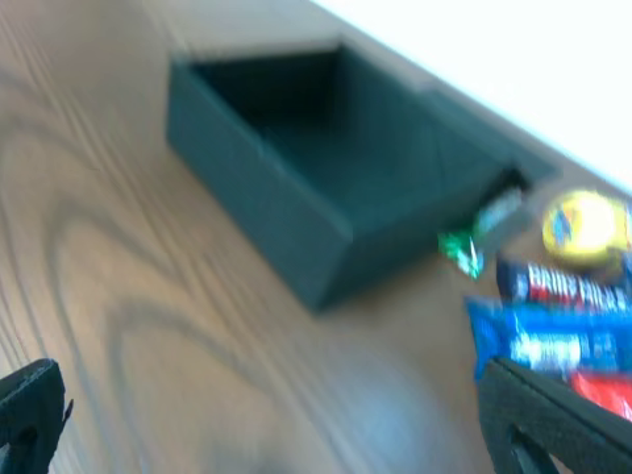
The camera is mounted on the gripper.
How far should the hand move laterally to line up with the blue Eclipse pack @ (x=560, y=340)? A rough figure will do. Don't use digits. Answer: Right: eighteen centimetres
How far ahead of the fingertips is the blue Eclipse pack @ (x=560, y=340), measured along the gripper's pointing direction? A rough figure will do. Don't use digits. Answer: Fourteen centimetres
